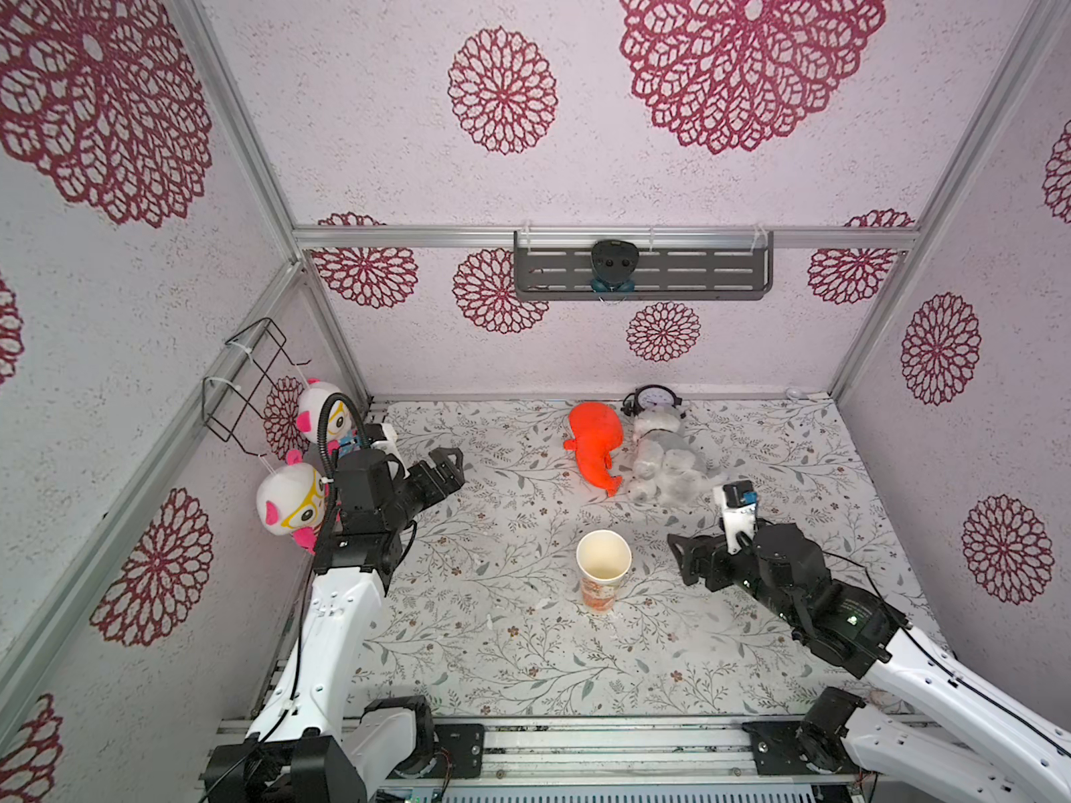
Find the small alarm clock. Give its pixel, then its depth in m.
(645, 396), 1.216 m
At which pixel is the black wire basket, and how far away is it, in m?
(237, 399), 0.769 m
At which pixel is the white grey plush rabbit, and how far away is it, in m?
(666, 469), 0.966 m
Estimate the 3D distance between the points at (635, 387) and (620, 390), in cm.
3.9
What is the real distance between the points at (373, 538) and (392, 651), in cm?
37.7
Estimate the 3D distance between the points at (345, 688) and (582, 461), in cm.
66.5
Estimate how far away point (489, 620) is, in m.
0.886
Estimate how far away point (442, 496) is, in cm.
71.5
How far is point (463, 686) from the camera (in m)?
0.820
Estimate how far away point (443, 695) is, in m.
0.811
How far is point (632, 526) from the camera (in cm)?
101.0
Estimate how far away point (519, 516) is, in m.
1.024
